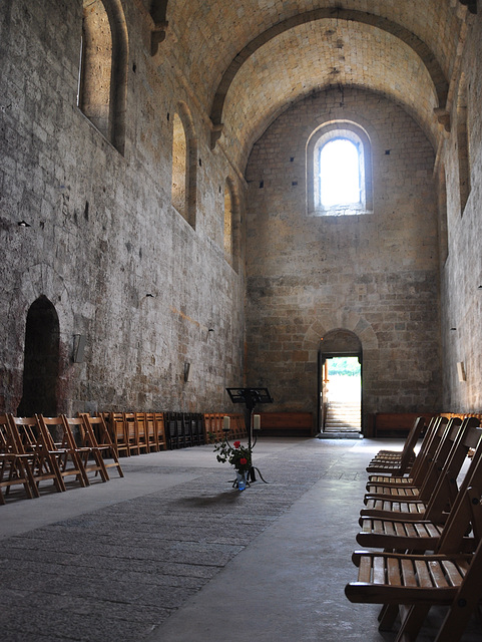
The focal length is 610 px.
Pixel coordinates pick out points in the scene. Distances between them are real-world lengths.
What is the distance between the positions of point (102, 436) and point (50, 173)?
12.6 ft

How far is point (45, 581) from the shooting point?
262cm

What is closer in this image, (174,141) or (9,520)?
(9,520)

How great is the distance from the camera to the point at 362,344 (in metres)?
18.3

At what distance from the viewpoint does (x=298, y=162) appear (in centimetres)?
1958

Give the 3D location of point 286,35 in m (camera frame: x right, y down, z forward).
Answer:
(1.21, -7.62, 16.19)

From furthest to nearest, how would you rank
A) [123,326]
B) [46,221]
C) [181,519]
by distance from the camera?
1. [123,326]
2. [46,221]
3. [181,519]

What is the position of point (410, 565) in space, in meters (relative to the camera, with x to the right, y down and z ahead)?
(0.54, 0.78, 1.94)

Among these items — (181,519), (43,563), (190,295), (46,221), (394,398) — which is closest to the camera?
(43,563)

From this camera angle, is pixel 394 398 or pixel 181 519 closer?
pixel 181 519

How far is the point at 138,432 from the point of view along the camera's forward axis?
10188 millimetres

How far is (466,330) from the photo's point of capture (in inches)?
500

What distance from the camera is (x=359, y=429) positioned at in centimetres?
2050

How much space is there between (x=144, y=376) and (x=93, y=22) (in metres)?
6.30

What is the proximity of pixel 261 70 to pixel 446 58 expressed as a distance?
5196 millimetres

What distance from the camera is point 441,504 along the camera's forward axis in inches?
102

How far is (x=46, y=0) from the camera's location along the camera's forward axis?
8.28m

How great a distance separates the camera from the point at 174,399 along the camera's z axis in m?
12.8

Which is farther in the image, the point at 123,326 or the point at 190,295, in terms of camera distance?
the point at 190,295

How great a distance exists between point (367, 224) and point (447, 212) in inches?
120

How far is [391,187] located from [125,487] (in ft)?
50.8

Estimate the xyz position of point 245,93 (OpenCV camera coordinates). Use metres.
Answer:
(0.11, -6.43, 17.14)

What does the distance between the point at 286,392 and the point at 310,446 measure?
609cm
